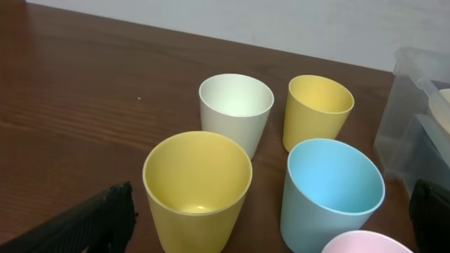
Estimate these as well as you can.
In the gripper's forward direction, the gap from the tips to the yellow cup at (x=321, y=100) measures 253mm.
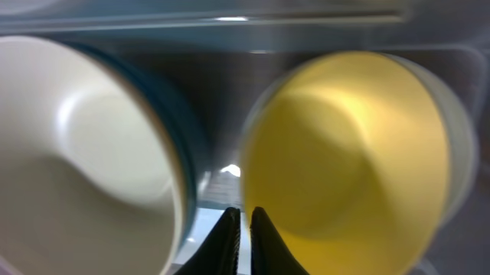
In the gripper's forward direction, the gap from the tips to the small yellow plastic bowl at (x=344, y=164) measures 77mm.
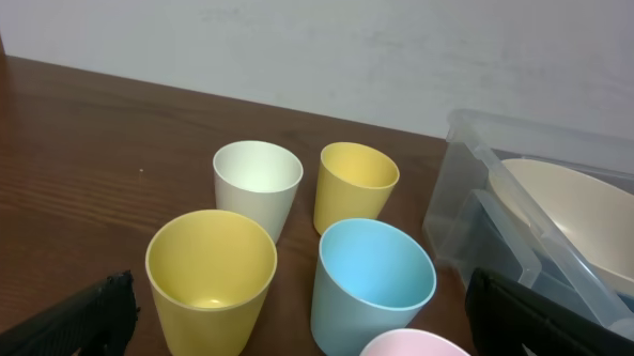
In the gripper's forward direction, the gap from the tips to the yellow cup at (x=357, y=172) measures 254mm.
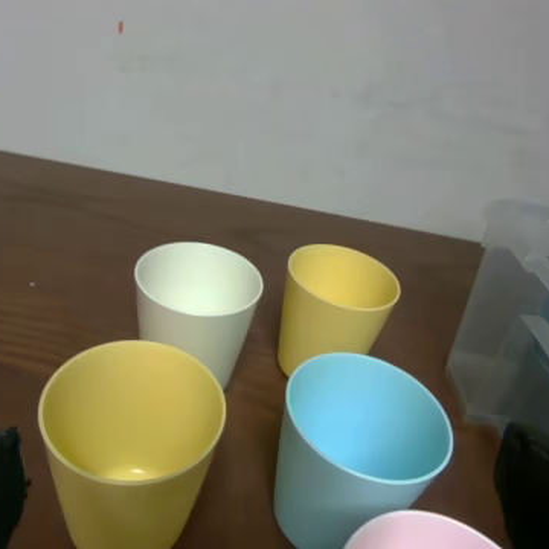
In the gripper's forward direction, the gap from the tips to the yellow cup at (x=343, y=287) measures 247mm.
